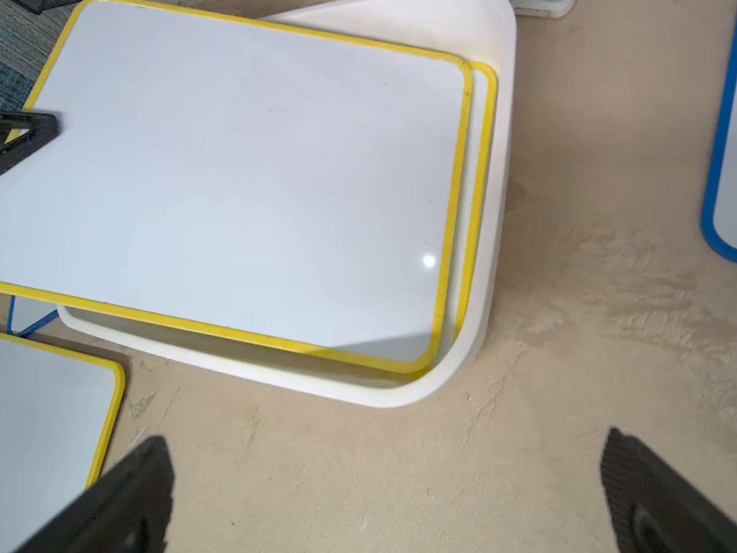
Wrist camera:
I need to line up with the box at (491, 206). How far sideways, in cm? -> It's 5.0cm right.
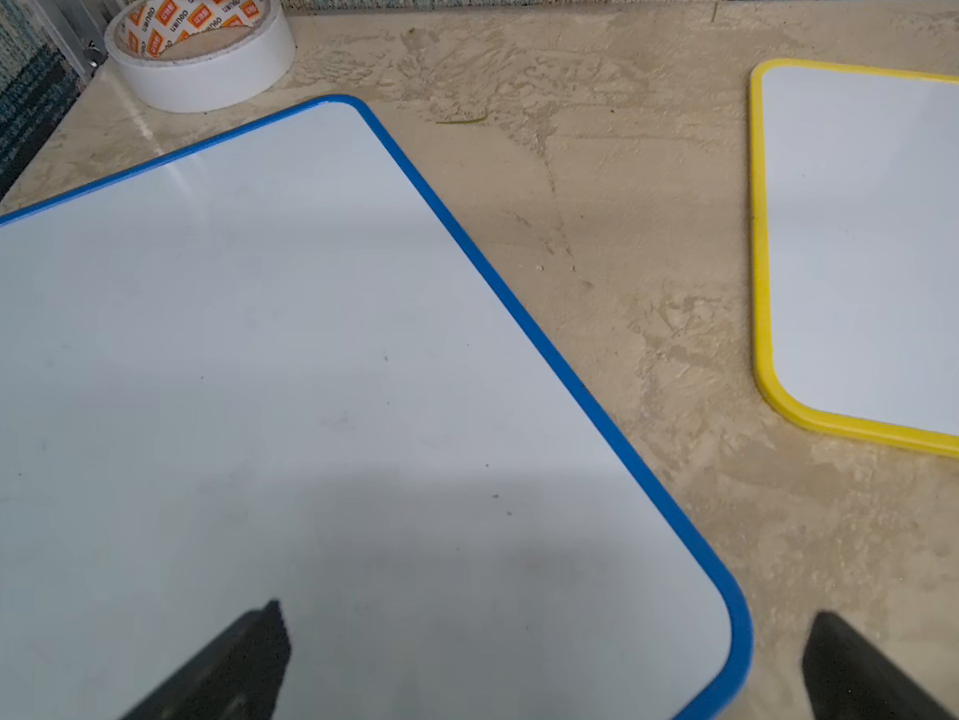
I need to line up with the blue-framed whiteboard at (216, 388). How far sideways, in cm? -> It's 11.5cm left.
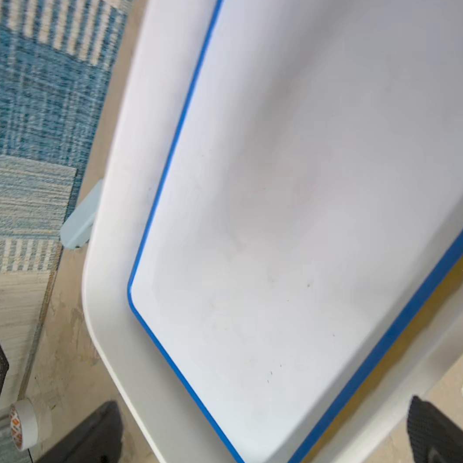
I need to line up with the whiteboard at (330, 222). How far sideways, in cm? -> It's 3.7cm right.
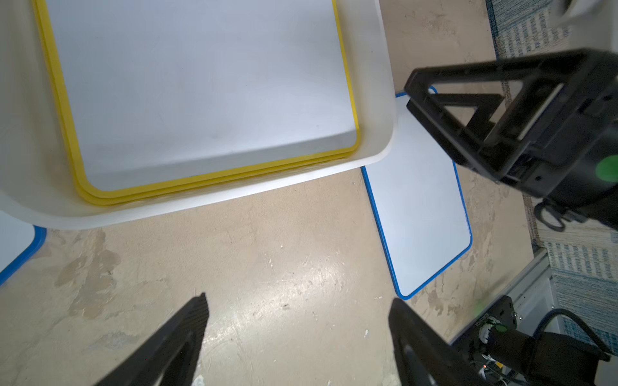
I need to line up with the yellow-framed whiteboard at (201, 84). How far sideways, in cm? -> It's 10.5cm left.
